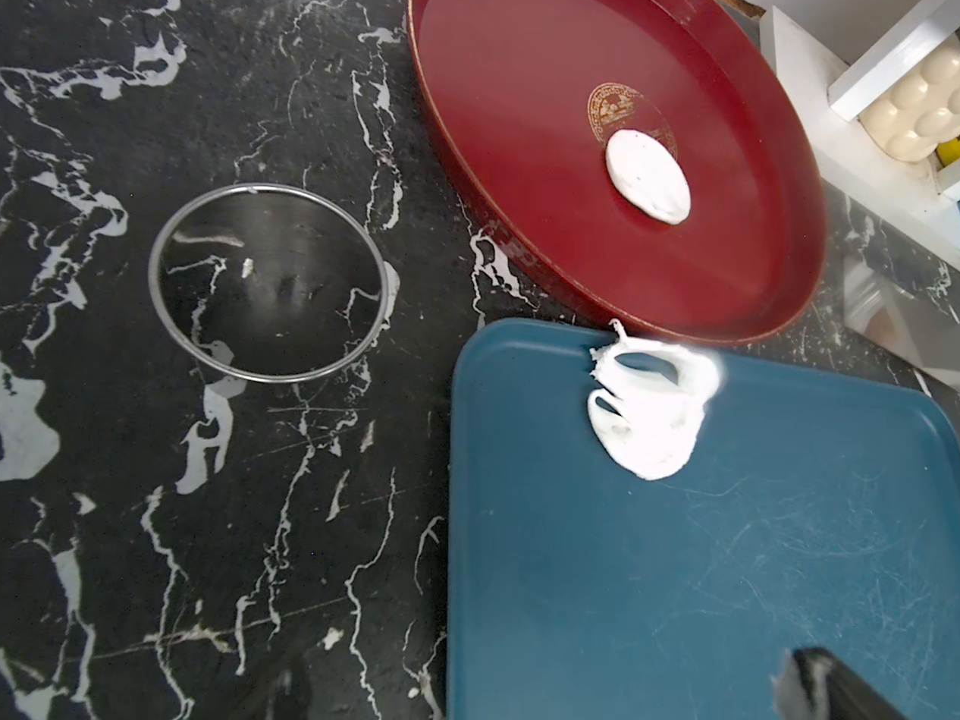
The blue tray seen at [635, 595] is positioned to the gripper's right.
The end effector points straight at the small round white dumpling wrapper seen at [644, 172] after shifting 5.9 centimeters right and 5.6 centimeters up.
For the fingertips to be even with the blue tray seen at [635, 595], the arm must advance 10.2 centimeters.
The estimated depth of the small round white dumpling wrapper seen at [644, 172] from the camera is 32.1 centimeters.
